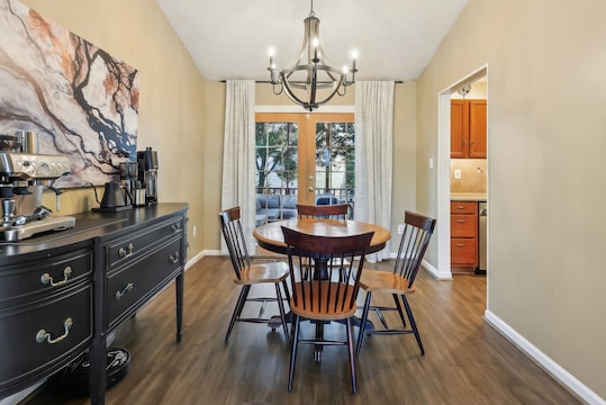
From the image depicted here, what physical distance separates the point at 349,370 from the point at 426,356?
0.55 m

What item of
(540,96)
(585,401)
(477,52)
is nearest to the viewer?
(585,401)

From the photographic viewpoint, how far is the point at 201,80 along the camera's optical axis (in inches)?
173

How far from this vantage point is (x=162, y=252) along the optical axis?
6.57ft

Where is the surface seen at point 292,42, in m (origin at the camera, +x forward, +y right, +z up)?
(3.72, -0.11, 1.83)

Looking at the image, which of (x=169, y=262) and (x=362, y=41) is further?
(x=362, y=41)

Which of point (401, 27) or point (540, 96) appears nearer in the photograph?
point (540, 96)

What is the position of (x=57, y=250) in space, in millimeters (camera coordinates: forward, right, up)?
(1135, -831, -162)

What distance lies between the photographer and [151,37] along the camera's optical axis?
9.92 ft

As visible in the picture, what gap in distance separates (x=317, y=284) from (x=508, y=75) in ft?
6.72

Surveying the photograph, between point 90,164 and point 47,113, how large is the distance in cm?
43

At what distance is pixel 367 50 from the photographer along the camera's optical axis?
3.83 m

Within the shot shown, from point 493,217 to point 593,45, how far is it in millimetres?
1335

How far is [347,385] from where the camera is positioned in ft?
6.02

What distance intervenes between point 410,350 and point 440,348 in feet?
0.70

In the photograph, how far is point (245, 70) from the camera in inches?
168

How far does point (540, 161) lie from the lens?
6.76ft

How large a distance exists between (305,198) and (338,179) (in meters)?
0.55

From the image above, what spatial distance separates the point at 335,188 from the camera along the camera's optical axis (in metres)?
4.64

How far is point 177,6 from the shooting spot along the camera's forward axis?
10.6ft

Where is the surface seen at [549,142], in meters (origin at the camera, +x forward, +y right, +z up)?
(1.98, 1.51, 0.37)

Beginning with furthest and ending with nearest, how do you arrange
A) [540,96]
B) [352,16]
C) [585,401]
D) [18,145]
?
1. [352,16]
2. [540,96]
3. [585,401]
4. [18,145]

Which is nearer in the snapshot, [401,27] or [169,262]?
[169,262]
